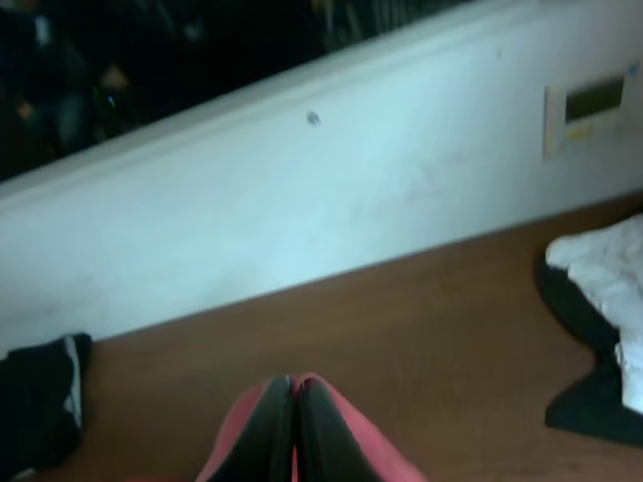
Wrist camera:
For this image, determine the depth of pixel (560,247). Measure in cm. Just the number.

72.1

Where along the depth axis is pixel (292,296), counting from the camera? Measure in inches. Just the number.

34.3

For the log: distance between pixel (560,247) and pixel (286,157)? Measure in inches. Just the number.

18.3

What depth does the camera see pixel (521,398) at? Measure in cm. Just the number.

60.7

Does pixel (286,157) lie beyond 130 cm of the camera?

No.

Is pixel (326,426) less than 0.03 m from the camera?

No.

